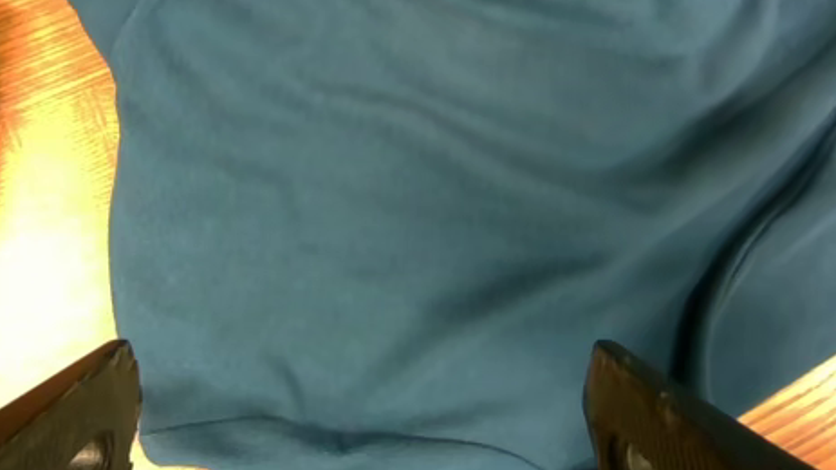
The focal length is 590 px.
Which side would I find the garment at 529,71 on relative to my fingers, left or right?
right
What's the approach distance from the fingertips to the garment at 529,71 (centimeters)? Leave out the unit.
21
